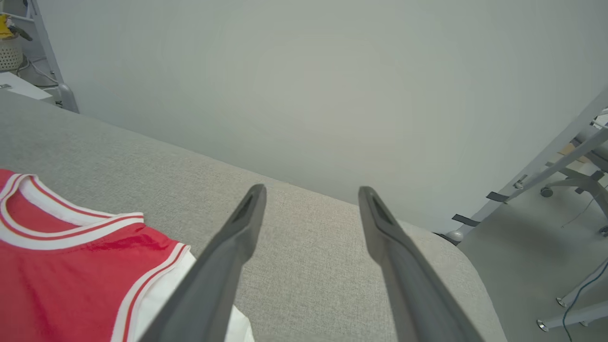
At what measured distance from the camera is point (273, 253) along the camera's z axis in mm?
283

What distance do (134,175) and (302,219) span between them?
243 mm

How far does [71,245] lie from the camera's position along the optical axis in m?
0.221

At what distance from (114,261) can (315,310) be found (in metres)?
0.207

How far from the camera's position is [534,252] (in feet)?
3.804

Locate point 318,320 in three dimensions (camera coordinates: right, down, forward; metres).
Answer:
(0.017, 0.156, 0.238)

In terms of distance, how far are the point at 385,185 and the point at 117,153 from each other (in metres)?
0.540

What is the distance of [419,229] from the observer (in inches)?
16.63

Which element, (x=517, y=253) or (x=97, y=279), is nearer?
(x=97, y=279)

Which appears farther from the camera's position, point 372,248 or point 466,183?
point 466,183

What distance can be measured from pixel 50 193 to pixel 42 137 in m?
0.134

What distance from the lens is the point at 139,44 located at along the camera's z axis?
0.511 metres

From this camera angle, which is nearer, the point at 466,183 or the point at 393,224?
the point at 393,224

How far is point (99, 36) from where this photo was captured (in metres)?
0.524

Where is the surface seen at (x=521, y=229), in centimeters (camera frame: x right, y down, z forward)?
(125.7, 34.1, 129.1)

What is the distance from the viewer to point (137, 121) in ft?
2.138

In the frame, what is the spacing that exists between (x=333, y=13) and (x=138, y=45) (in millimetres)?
441

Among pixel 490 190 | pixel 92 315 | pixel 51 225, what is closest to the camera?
pixel 92 315

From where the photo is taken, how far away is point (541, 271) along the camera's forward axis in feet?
3.472

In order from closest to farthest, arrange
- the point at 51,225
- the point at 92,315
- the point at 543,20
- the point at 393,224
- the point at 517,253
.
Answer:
the point at 393,224 → the point at 92,315 → the point at 51,225 → the point at 543,20 → the point at 517,253

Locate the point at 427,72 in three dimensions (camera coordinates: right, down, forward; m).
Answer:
(0.221, -0.173, 0.409)

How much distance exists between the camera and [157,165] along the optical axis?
347mm

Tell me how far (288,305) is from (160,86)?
58.0 cm
